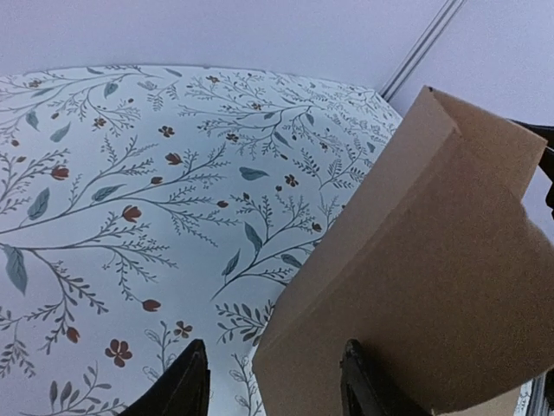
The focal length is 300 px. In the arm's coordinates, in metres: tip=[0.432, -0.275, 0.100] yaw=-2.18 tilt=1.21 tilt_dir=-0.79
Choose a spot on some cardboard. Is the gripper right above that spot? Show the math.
Cardboard: at (431, 269)
Going straight down, the gripper lands at: (207, 383)
Offset right in the image ≈ 0.021 m
Offset up in the image ≈ 0.011 m
Image right, in the arm's axes = (cos(yaw), sin(yaw)) = (cos(-2.18), sin(-2.18)) = (-0.572, -0.820)
Image up, in the arm's axes = (-sin(yaw), cos(yaw)) = (0.820, -0.572)
Move = offset right × image right + offset up × image up = 0.021 × (-0.572, -0.820) + 0.011 × (0.820, -0.572) = (-0.003, -0.024) m
Target = tip + move = (0.432, -0.275) + (-0.003, -0.024) = (0.429, -0.299) m
Distance to move = √((-0.003)² + (-0.024)²) = 0.024 m
Lined up (within 0.02 m)? 0.024 ≥ 0.02, so no
